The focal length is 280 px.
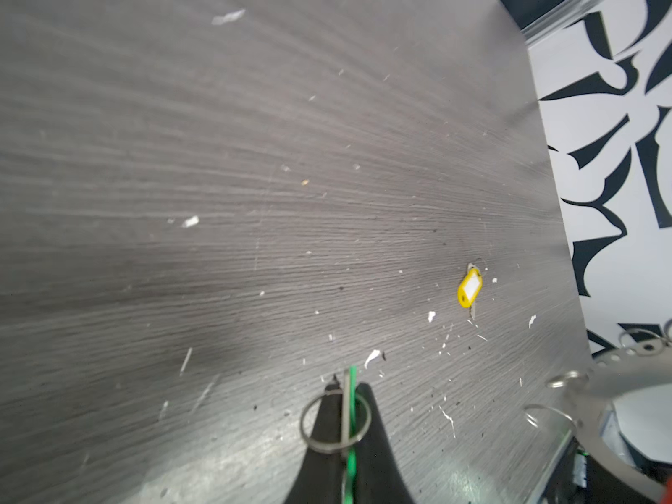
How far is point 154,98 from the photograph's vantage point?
131mm

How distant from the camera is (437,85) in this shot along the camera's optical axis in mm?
309

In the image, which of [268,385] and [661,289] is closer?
[268,385]

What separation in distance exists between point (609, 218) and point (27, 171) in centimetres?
82.1

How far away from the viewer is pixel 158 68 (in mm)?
134

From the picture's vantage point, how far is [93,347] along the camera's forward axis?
0.108 m

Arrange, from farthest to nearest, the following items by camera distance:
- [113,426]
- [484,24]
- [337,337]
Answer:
[484,24] > [337,337] > [113,426]

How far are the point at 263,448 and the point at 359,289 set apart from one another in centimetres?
9.8

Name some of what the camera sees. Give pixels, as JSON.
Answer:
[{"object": "keyring", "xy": [638, 366]}]

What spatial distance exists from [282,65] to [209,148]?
7.9cm

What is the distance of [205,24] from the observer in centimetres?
15.1

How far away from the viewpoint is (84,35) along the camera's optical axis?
0.387 ft

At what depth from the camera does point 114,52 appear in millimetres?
124

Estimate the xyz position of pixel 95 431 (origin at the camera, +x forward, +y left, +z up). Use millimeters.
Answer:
(105, 85, -59)

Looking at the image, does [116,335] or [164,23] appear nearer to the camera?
[116,335]

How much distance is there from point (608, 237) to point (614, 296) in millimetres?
114

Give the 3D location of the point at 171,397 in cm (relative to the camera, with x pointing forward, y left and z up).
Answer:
(12.0, 6.7, -5.5)

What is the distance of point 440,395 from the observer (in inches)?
9.05
